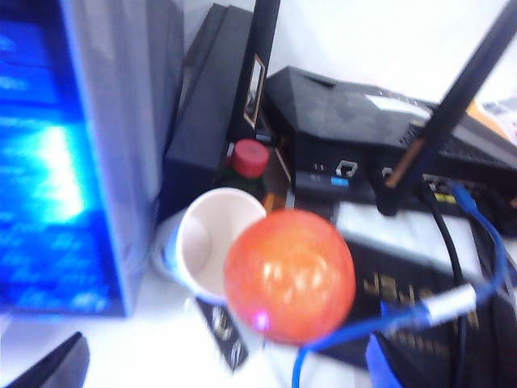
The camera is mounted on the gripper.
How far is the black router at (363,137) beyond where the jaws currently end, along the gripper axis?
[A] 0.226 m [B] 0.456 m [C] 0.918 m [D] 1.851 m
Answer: [A]
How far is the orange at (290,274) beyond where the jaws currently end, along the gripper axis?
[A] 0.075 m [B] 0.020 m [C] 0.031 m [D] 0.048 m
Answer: [A]
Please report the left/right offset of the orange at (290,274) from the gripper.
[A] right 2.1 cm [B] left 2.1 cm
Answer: [A]
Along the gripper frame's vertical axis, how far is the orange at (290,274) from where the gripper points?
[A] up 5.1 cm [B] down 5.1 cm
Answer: [B]
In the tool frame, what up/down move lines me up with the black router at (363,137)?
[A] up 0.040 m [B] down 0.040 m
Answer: [B]
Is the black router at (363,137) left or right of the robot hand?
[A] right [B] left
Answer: [A]
